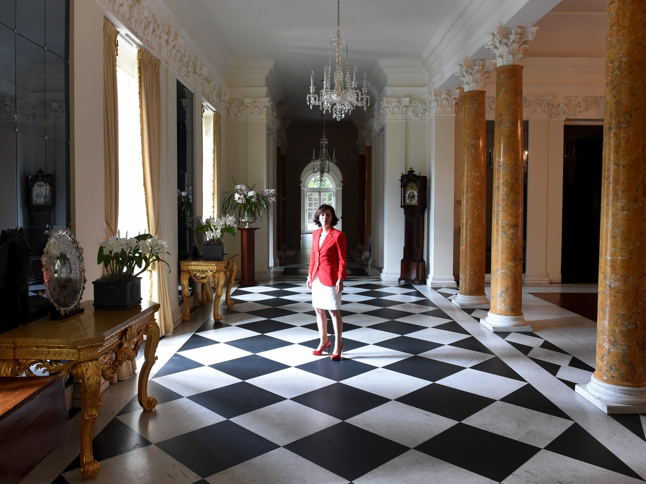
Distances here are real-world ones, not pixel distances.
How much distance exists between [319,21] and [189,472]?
26.1 ft

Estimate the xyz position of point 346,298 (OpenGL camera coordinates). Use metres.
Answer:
(0.45, -1.09, -9.55)

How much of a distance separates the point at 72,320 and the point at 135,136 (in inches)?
129

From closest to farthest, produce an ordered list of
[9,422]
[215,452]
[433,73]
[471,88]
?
[9,422], [215,452], [471,88], [433,73]

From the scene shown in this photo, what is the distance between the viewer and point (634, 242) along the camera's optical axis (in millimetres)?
4164

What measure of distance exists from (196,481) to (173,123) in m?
5.49

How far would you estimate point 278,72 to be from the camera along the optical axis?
40.7ft

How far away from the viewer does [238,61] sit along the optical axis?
37.3ft

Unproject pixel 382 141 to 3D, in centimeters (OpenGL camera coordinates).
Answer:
(159, 268, -1330)

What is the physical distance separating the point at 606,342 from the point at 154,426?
384 cm

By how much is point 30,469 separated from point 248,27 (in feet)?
27.7

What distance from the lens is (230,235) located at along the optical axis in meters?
11.6

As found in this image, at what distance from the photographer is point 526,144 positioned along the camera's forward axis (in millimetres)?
11562

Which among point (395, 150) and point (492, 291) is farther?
point (395, 150)

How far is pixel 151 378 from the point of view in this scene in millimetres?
4910

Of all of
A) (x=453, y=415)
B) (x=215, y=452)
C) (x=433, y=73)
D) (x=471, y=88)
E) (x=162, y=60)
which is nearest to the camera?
(x=215, y=452)

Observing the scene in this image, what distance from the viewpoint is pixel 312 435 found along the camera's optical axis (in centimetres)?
370

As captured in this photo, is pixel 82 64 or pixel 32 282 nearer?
pixel 32 282

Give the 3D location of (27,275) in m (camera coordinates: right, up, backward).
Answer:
(-2.15, -0.24, -3.62)

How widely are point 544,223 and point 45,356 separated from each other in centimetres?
1087

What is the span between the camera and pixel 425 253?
11.7 meters

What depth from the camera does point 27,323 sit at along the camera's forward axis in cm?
356

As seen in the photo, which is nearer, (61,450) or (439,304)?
(61,450)
